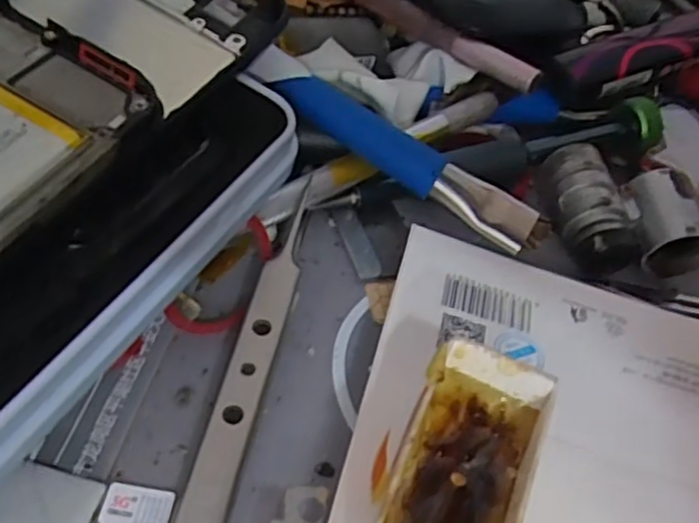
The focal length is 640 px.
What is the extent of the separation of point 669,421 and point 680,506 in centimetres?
2.0

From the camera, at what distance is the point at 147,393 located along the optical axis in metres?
0.134

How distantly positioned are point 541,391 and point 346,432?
0.041m

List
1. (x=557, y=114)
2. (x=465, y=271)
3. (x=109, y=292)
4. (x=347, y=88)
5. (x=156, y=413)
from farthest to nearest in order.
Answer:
(x=557, y=114) → (x=347, y=88) → (x=465, y=271) → (x=156, y=413) → (x=109, y=292)

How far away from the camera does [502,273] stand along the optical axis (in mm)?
160

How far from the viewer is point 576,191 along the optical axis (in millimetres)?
179

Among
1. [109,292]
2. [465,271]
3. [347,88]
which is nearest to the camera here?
[109,292]

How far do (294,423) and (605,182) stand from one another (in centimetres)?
10.8

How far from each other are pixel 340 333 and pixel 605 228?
3.01 inches

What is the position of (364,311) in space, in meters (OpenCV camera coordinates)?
(0.003, 0.012, 0.158)

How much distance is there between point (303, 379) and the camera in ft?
0.465

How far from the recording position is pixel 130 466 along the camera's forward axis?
4.85 inches

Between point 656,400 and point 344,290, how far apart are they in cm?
7.5

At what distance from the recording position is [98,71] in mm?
131

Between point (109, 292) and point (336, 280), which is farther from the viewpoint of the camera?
point (336, 280)

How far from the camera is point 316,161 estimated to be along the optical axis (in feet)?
0.577

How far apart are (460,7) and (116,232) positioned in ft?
0.418

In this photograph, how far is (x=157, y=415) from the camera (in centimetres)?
13.1

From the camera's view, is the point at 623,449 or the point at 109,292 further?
the point at 623,449

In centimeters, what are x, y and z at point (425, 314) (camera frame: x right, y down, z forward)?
(1.7, 1.2, 14.6)

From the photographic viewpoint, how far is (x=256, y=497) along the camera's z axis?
12.3 cm

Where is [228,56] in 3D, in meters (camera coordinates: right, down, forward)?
(-0.029, -0.048, 0.153)
